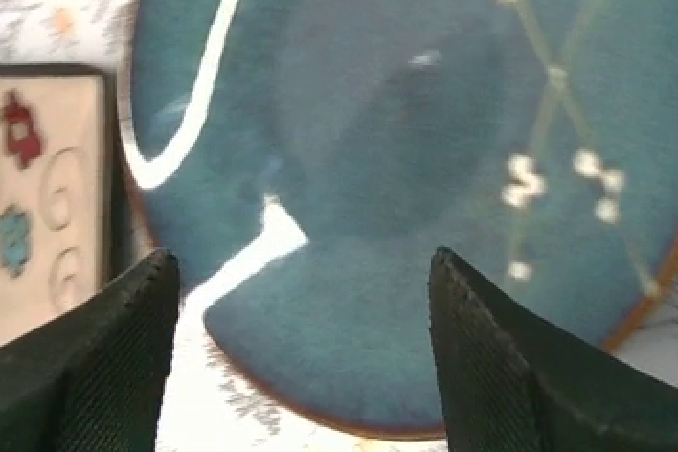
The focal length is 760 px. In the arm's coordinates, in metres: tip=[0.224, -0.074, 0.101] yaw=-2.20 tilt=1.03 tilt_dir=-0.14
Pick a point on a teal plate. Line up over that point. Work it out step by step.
Teal plate: pixel (437, 16)
Going straight down, the gripper lands at: (495, 226)
Error right in the image ≈ -0.020 m
Error up in the image ≈ 0.063 m
Image right, in the arm's axes = (cos(yaw), sin(yaw)) = (cos(-2.20), sin(-2.20)) = (-0.589, -0.808)
Image up, in the arm's axes = (-sin(yaw), cos(yaw)) = (0.808, -0.589)
Move = error right · image right + error up · image up = -0.020 · (-0.589, -0.808) + 0.063 · (0.808, -0.589) = (0.063, -0.021) m
Goal = tip + move = (0.224, -0.074) + (0.063, -0.021) = (0.287, -0.095) m
Distance to move = √(0.063² + (-0.021)²) = 0.066 m
Lined up already (within 0.02 m)? 0.066 ≥ 0.02, so no
